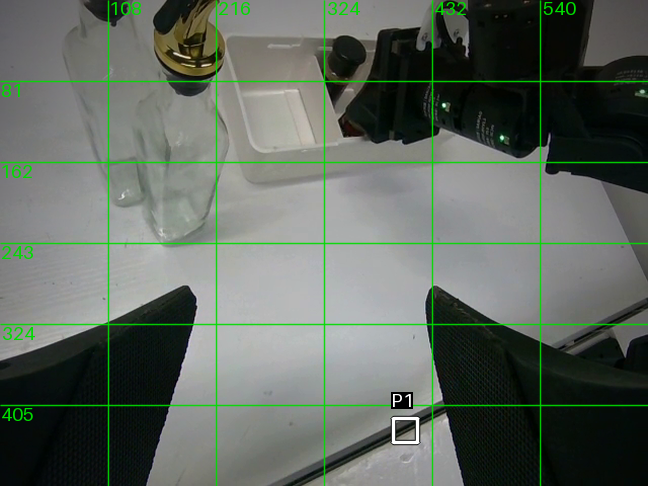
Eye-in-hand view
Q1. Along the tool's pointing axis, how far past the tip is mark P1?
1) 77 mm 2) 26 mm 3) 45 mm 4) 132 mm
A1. 3) 45 mm

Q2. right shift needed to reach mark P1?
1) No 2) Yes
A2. 2) Yes

